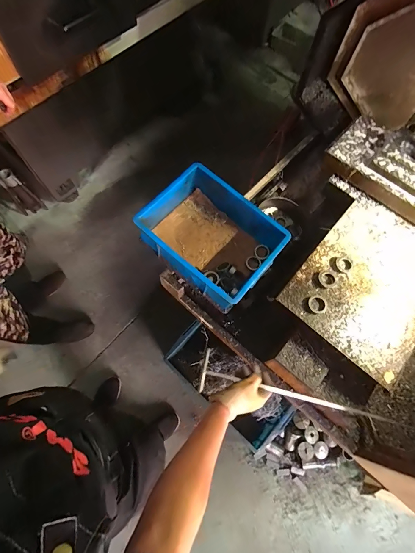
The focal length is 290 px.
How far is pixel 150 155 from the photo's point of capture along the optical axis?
1.971m

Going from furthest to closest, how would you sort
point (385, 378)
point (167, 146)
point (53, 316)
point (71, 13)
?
point (167, 146) → point (53, 316) → point (71, 13) → point (385, 378)

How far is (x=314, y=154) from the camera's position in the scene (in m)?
1.083

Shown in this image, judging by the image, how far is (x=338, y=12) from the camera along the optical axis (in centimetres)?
78.9

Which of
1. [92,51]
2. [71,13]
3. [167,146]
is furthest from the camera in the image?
[167,146]

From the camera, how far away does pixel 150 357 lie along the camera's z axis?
144.6cm

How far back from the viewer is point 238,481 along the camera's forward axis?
1.256 m

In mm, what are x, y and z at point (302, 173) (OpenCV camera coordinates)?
(364, -394, 1100)

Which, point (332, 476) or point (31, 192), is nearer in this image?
point (332, 476)

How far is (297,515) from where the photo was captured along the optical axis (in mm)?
1213

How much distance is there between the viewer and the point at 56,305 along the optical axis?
154.0 cm

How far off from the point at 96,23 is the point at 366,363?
1.410 m

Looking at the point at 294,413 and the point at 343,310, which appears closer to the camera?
the point at 343,310

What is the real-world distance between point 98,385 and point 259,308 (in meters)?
0.928

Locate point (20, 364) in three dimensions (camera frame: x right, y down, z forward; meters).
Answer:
(-0.868, 0.409, 1.330)

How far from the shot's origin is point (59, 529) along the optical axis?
0.744 feet

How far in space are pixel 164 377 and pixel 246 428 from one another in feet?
1.484

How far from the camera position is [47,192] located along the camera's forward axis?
6.029ft

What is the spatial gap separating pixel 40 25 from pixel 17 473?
4.279 ft

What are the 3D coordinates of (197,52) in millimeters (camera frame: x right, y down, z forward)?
(-72, -1609, 2064)

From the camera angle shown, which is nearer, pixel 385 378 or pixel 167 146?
pixel 385 378

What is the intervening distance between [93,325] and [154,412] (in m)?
0.519

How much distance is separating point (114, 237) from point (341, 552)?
6.073 feet
